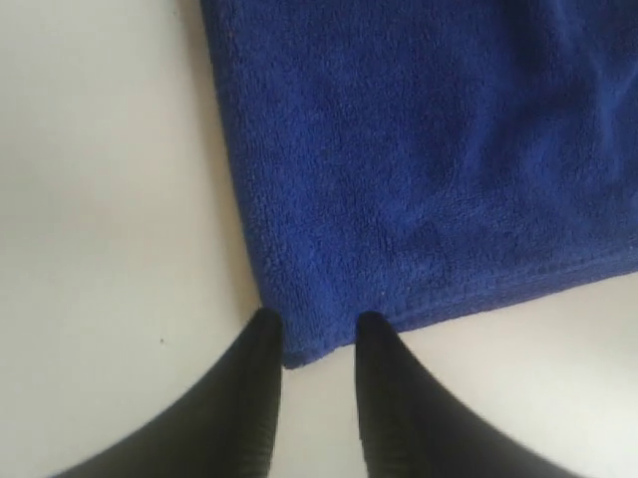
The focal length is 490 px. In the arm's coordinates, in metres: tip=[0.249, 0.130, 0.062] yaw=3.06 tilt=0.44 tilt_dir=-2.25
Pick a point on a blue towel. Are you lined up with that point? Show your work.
Blue towel: pixel (433, 153)
Going straight down, the gripper lands at: (284, 317)
Gap right in the image ≈ 0.058 m
Gap up in the image ≈ 0.056 m
Image right, in the arm's axes = (cos(yaw), sin(yaw)) = (cos(3.06), sin(3.06)) = (-0.997, 0.082)
Image up, in the arm's axes = (-sin(yaw), cos(yaw)) = (-0.082, -0.997)
Move = gap right · image right + gap up · image up = 0.058 · (-0.997, 0.082) + 0.056 · (-0.082, -0.997) = (-0.062, -0.051) m
New position = tip + move = (0.249, 0.130) + (-0.062, -0.051) = (0.187, 0.079) m
Distance to move = √((-0.062)² + (-0.051)²) = 0.080 m
Lined up (within 0.02 m)? 0.080 ≥ 0.02, so no
